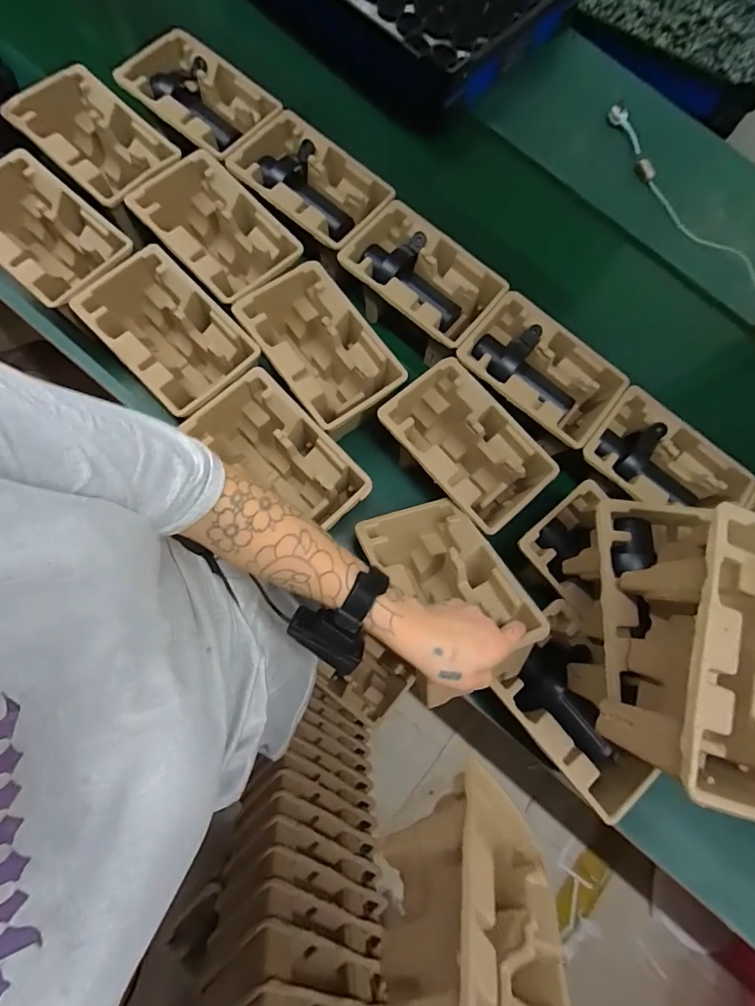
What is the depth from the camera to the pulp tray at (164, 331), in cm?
64.4
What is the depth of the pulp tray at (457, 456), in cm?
63.6
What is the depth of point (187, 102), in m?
0.677
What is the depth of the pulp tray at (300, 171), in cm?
68.7
